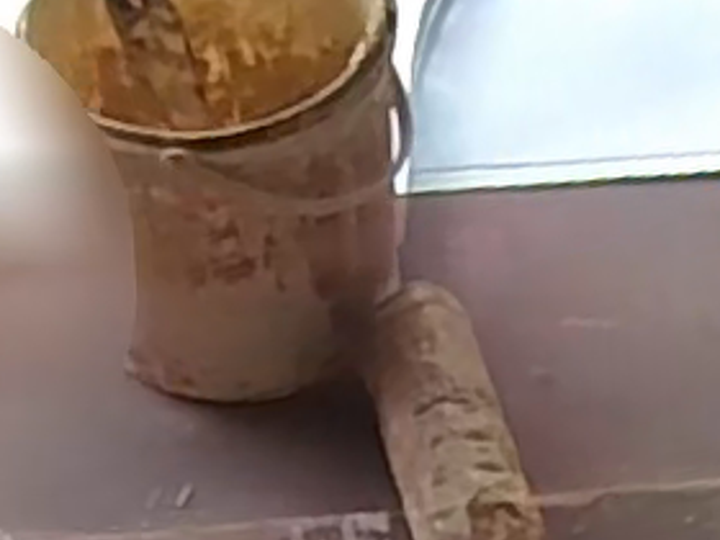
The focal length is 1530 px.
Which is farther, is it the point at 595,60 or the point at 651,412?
the point at 595,60

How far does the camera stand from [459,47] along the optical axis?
3.404 feet

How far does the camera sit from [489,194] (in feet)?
3.128

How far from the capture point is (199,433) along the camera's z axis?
2.636 feet

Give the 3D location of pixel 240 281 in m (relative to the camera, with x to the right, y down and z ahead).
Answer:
(-0.063, 0.006, 0.812)

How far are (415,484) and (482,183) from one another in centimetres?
30.4

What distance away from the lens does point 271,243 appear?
0.812 m

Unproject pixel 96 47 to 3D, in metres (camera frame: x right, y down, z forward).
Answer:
(-0.134, -0.113, 0.797)

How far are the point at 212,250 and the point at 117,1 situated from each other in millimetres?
135

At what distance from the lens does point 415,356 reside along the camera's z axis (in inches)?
29.80

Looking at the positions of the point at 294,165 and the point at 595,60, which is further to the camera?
the point at 595,60

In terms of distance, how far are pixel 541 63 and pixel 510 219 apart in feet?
0.467

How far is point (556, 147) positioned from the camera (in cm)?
96.9

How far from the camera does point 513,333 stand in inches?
33.77

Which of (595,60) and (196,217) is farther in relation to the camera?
(595,60)

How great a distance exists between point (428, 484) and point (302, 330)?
0.509 feet

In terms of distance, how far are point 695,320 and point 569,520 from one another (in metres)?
0.175

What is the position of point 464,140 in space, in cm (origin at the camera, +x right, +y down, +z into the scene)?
(6.6, -8.2, 97.9)

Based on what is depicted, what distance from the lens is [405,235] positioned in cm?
93.2

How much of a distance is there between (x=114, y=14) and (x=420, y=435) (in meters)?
0.271

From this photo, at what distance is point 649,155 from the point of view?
0.960m
